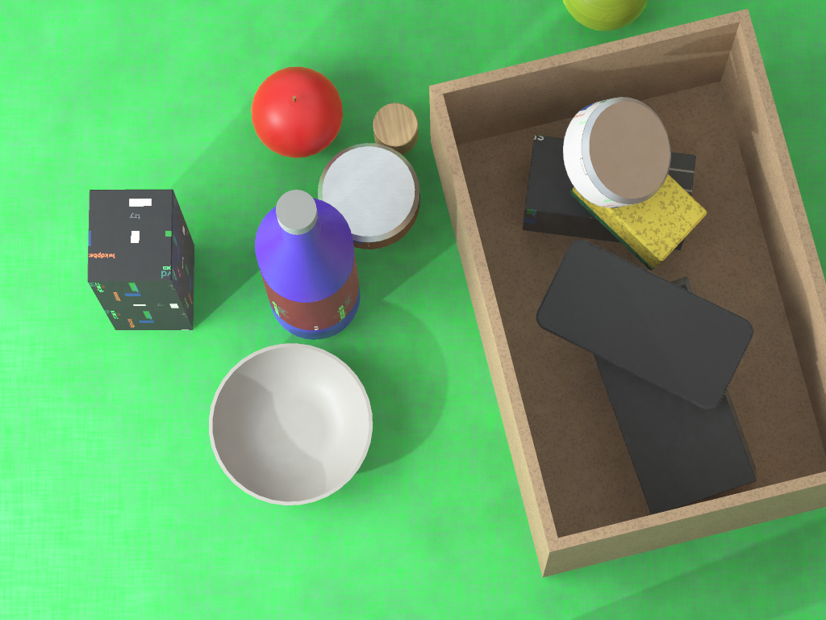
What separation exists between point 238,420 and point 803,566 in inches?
18.86

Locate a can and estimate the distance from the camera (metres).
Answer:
(616, 152), 2.272 metres

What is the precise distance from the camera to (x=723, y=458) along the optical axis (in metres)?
2.300

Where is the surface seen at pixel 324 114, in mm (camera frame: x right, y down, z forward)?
(-73, -161, 2394)

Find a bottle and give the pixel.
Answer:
(308, 266)

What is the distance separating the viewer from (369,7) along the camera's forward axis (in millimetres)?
2477

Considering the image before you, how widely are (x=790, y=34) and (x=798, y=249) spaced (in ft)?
0.873

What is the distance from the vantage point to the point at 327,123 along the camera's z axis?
239.7 centimetres

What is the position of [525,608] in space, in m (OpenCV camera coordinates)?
(0.092, 0.244, 2.371)

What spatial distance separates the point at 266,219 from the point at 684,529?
41.0 centimetres

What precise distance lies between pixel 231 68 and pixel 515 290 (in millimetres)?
309

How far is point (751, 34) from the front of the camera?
2291mm

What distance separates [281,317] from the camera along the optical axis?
2374 mm

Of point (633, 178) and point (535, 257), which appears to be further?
point (535, 257)

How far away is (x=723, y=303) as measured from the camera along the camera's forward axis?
7.932 feet

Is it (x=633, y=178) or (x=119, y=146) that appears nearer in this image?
(x=633, y=178)

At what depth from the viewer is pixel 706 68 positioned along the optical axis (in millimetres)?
2404

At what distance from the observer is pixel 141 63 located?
2.470 metres
